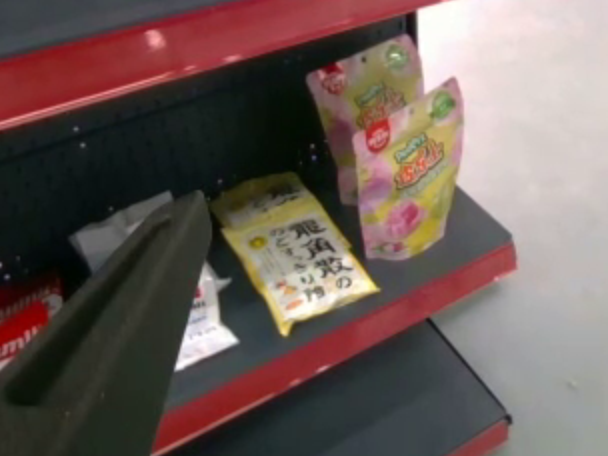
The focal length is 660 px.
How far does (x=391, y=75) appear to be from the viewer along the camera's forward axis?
0.836 m

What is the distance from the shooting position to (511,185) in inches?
65.59

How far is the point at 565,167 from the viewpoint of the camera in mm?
1682

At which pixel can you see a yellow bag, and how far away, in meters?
(285, 249), 0.849 meters

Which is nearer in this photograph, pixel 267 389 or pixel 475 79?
pixel 267 389

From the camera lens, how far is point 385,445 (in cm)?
109.9

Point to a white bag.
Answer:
(201, 311)

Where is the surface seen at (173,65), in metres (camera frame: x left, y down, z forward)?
(0.085, -0.108, 0.461)

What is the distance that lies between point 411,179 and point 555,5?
1905 mm

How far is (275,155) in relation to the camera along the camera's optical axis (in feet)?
3.208

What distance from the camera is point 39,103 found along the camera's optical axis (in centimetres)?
44.3

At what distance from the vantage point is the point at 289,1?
0.474m

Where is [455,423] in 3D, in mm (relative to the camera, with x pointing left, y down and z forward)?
(-259, 335, 1105)

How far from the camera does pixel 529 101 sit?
1922 mm

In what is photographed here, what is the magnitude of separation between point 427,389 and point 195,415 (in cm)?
53.4

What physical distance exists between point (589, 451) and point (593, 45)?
147.9 centimetres

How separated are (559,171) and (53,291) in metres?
1.302

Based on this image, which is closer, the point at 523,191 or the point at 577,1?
the point at 523,191

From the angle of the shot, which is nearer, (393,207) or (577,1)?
(393,207)
